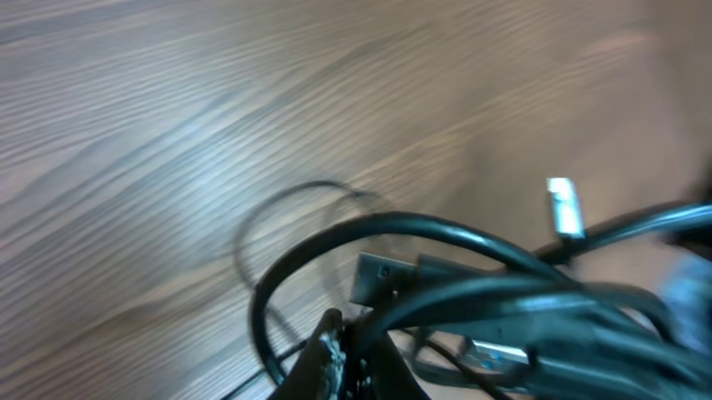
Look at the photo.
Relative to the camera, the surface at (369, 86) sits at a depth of 38 cm.
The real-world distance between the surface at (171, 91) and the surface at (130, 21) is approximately 6 cm.
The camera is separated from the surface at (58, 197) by 26 cm.
